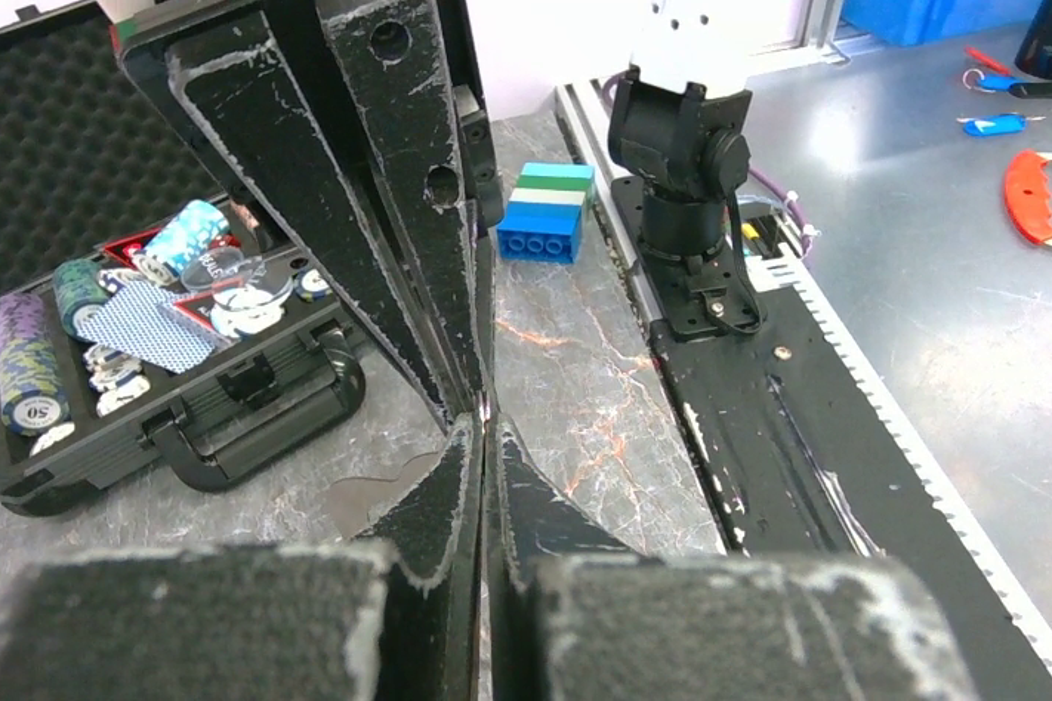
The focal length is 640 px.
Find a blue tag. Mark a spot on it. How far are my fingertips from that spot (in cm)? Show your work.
Where the fingertips would meet: at (485, 428), depth ≈ 14.9 cm
Blue tag: at (995, 124), depth ≈ 56.5 cm
Ahead = object depth - fingertip depth = 56.5 - 14.9 = 41.6 cm
Right of the fingertips ≈ 44.9 cm
Down from the fingertips ≈ -21.8 cm
Distance = sqrt(ahead^2 + right^2 + down^2) = sqrt(41.6^2 + 44.9^2 + (-21.8)^2) = 65.0 cm
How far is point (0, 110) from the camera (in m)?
0.545
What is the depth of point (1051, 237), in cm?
46.8
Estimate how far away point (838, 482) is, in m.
0.372
